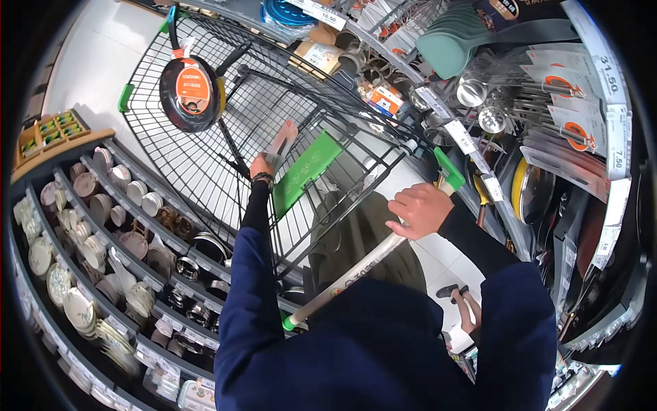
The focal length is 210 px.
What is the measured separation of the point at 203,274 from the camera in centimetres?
102.7

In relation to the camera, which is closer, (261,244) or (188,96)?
(261,244)

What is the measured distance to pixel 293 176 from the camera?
62.4cm

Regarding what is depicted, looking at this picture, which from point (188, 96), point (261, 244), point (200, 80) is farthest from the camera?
point (188, 96)

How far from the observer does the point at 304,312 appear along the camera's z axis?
450mm

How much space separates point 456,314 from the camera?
2.361 metres

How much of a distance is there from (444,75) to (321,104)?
53.6 centimetres

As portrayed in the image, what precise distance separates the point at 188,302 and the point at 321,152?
0.969 m

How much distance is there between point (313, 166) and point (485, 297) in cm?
50.9

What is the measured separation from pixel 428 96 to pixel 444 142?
62.7cm

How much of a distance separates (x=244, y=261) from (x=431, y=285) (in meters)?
2.118

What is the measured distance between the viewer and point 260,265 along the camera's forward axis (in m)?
0.364

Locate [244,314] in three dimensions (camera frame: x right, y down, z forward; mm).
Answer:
(-131, 147, 263)

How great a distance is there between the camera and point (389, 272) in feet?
1.843

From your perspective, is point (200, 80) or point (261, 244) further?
point (200, 80)

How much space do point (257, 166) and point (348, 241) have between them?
395mm

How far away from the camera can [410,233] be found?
350mm

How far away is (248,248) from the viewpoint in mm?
377

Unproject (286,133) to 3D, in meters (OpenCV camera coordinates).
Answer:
(-0.173, -0.294, 0.717)

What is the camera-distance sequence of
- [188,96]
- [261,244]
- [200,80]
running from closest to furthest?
[261,244]
[200,80]
[188,96]

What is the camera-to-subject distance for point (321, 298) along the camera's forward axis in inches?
17.19

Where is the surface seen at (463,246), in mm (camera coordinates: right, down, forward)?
(224, 56, 312)
